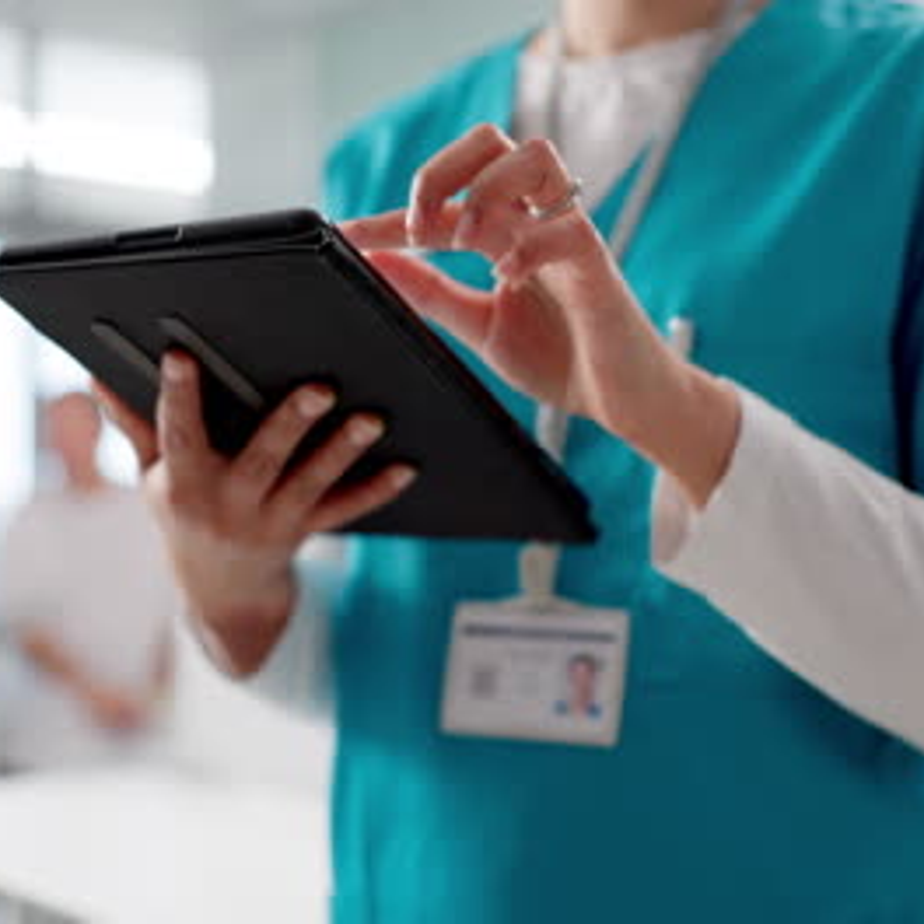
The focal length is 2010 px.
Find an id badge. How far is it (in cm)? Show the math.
Location: (537, 673)
Edges: (446, 670), (624, 677)
Apparent span = sqrt((624 - 446)**2 + (677 - 670)**2) = 178 px
Real span ~ 8.3 cm
Distance = focal length * real span / apparent span = 2010 * 8.3 / 178 = 93.7 cm
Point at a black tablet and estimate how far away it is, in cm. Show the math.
Location: (288, 344)
Edges: (1, 253), (582, 498)
Apparent span = sqrt((582 - 1)**2 + (498 - 253)**2) = 631 px
Real span ~ 25.9 cm
Distance = focal length * real span / apparent span = 2010 * 25.9 / 631 = 82.5 cm
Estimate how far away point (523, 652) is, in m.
0.941
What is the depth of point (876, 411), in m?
0.889
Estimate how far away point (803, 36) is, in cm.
96.7
